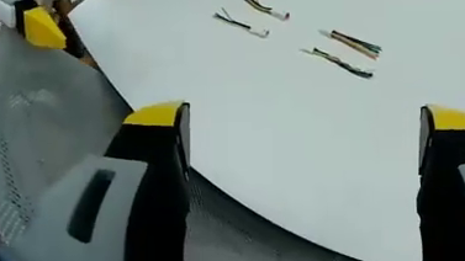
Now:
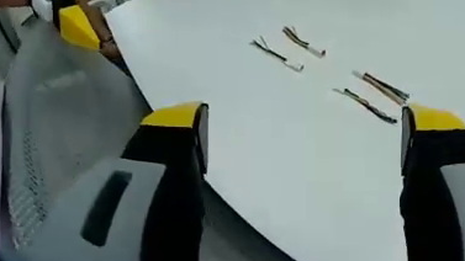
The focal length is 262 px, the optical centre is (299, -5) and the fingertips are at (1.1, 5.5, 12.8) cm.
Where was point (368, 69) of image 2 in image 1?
[336, 28]
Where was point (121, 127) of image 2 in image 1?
[96, 122]
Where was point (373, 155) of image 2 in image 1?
[351, 112]
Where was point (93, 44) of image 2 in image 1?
[59, 43]
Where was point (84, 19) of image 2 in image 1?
[48, 18]
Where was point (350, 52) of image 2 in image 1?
[315, 12]
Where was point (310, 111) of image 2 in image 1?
[281, 75]
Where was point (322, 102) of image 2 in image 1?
[291, 64]
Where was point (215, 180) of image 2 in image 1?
[199, 163]
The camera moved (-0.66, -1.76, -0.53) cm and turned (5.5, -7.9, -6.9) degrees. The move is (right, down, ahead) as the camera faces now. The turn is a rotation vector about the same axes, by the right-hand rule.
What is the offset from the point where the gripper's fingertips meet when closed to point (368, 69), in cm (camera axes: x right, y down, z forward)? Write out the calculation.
Same point in image 1: (336, 28)
Lens distortion: small
Corrected for the turn = (336, 28) rotated by (-5.5, 7.9, 6.9) degrees = (369, 62)
Parallax in y = 62 − 69 = -7 px, too small to triangulate
Estimated depth ≈ 33.2 cm
Right of the camera ≈ 9.4 cm
Down from the camera ≈ 10.0 cm
Offset = (right, down, depth) − fingertips = (9.4, 10.0, 33.2) − (1.1, 5.5, 12.8) = (8.3, 4.5, 20.4) cm
Between the fingers? no
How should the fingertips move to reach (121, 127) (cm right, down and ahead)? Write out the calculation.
Same point in image 1: (96, 122)
Lens distortion: too large to triangulate
Estimated depth ≈ 21.3 cm
Right of the camera ≈ -19.8 cm
Down from the camera ≈ 14.8 cm
Offset = (right, down, depth) − fingertips = (-19.8, 14.8, 21.3) − (1.1, 5.5, 12.8) = (-20.9, 9.3, 8.5) cm
Between the fingers? no
